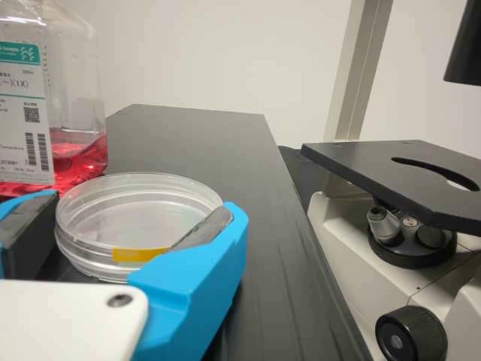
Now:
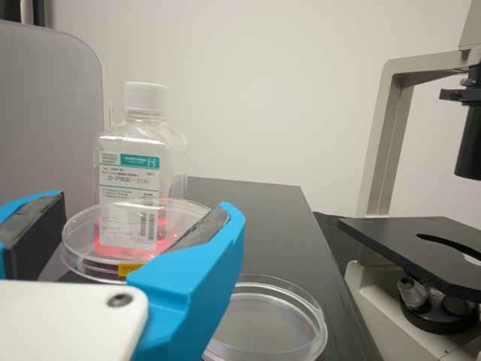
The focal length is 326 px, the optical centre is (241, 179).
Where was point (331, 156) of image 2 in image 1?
[298, 84]
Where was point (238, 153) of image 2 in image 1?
[196, 82]
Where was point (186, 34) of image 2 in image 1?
out of view
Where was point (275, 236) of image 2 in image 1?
[227, 166]
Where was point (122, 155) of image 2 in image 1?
out of view
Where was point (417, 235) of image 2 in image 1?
[392, 158]
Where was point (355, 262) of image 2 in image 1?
[320, 193]
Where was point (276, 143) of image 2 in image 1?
[238, 69]
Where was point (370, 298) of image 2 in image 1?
[335, 232]
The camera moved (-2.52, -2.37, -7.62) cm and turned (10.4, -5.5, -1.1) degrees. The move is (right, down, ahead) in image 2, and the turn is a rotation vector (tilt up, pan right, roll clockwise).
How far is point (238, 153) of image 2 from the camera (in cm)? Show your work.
Match in image 1: (196, 82)
Lens distortion: small
Corrected for the turn = (196, 82) rotated by (-10.4, 5.5, 1.1) degrees = (230, 144)
Shift in y = 144 - 153 = -9 px, too small to triangulate
Depth ≈ 113.2 cm
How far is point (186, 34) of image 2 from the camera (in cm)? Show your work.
Match in image 1: out of view, so can't triangulate
Depth ≈ 106.6 cm
